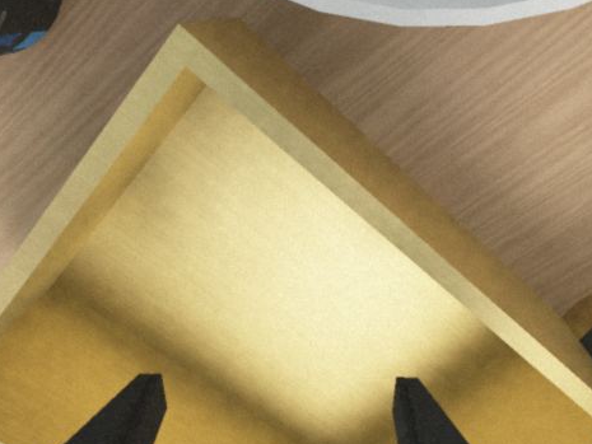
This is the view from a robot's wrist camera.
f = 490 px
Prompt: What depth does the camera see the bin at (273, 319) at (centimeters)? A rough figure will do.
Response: Around 19 cm.

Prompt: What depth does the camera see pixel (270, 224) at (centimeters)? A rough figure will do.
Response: Around 18 cm.

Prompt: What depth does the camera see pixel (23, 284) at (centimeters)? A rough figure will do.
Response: Around 12 cm.

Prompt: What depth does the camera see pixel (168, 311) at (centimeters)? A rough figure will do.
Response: Around 19 cm.

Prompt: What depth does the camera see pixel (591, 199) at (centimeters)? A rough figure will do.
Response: Around 17 cm.

